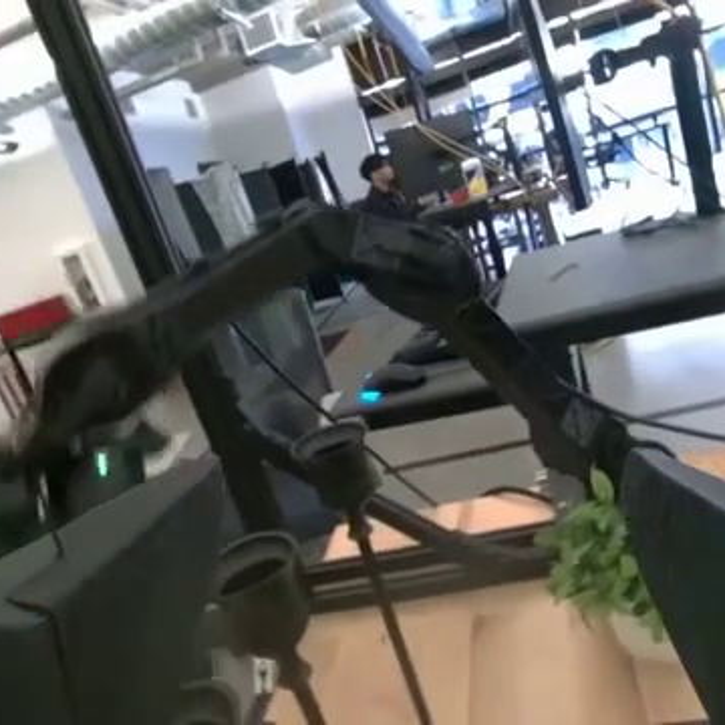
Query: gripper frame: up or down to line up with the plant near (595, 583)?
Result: down
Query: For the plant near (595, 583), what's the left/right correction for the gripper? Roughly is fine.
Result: 0.16 metres right
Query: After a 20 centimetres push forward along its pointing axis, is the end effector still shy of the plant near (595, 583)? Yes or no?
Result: yes
